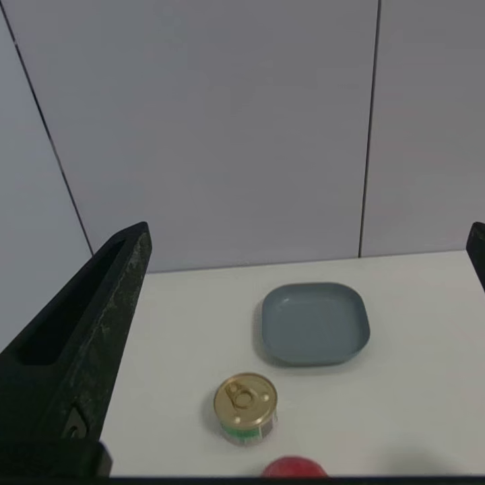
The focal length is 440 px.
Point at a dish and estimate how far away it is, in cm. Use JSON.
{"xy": [314, 322], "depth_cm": 56.4}
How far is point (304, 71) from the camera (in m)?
0.497
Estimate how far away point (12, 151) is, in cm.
46.1
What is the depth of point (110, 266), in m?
0.102
